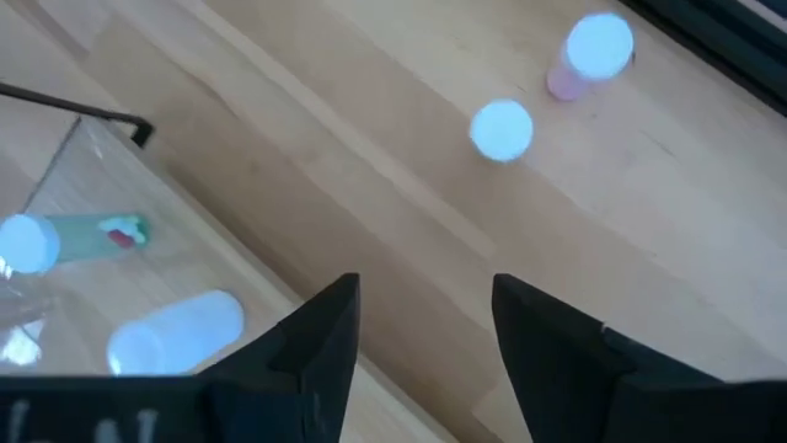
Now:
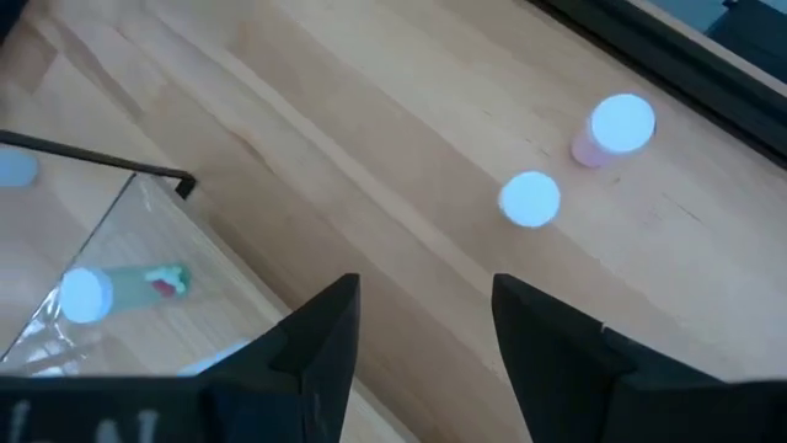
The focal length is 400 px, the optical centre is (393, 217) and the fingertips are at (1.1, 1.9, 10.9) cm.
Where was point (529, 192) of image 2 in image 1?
[501, 123]
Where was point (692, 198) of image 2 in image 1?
[668, 130]
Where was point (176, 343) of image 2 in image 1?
[138, 295]
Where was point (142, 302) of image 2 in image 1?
[96, 252]
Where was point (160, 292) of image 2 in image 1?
[117, 242]
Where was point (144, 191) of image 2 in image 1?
[92, 137]
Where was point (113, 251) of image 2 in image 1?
[61, 199]
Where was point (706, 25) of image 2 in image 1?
out of view
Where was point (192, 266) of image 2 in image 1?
[152, 216]
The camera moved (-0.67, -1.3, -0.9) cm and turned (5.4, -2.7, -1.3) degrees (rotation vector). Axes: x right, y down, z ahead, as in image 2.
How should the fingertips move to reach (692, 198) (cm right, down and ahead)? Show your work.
In image 1: (668, 130)
Lens distortion: small
Without the rotation = (668, 130) rotated by (-5.4, 2.7, 1.3) degrees = (694, 173)
Shift in y = 173 - 198 = -25 px
Pixels from centre = 173 - 217 = -44 px
Depth = (focal length · move down - pixels from centre · move ahead) / shift = (400 · (-1.3) - (-44) · (-0.9)) / (-25) = (-520 - 39.6) / (-25) = -559.6 / (-25) = 22.4 cm
Right of the camera ≈ 17.0 cm
Down from the camera ≈ -1.1 cm
Offset = (right, down, depth) - fingertips = (17.0, -1.1, 22.4) - (1.1, 1.9, 10.9) = (15.9, -3.0, 11.5) cm
Between the fingers? no
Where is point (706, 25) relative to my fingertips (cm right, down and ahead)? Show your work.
In image 1: out of view, so can't triangulate
Depth ≈ 21.1 cm
Right of the camera ≈ 16.8 cm
Down from the camera ≈ -10.3 cm
Offset = (right, down, depth) - fingertips = (16.8, -10.3, 21.1) - (1.1, 1.9, 10.9) = (15.7, -12.2, 10.2) cm
Between the fingers? no
